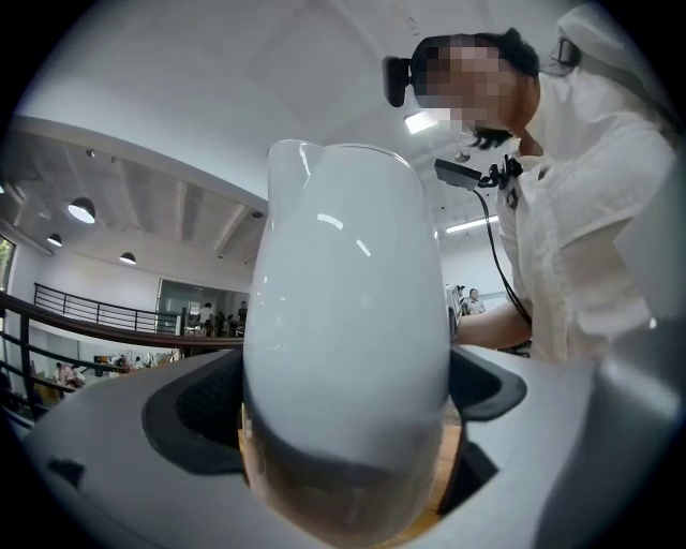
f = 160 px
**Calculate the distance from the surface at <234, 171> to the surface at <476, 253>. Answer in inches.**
203.4 inches

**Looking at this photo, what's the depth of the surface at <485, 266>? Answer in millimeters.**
3433 millimeters

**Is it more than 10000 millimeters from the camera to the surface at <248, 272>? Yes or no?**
no

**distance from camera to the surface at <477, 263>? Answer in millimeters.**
3576 millimeters

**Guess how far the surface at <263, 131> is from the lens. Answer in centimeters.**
136.6 centimeters

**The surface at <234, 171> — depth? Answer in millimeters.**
1086 millimeters

